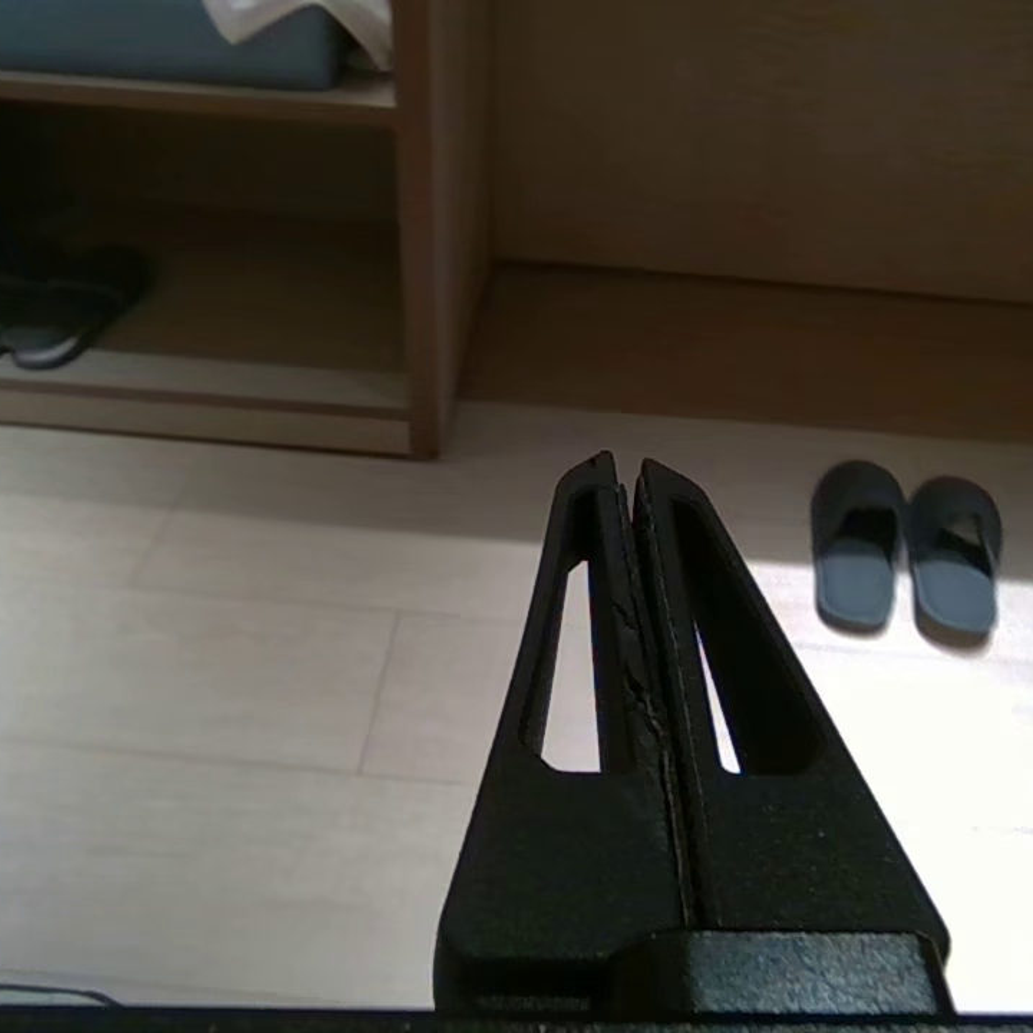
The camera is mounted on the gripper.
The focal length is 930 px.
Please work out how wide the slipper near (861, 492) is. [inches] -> approximately 3.8 in
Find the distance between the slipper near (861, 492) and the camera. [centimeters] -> approximately 108.0 cm
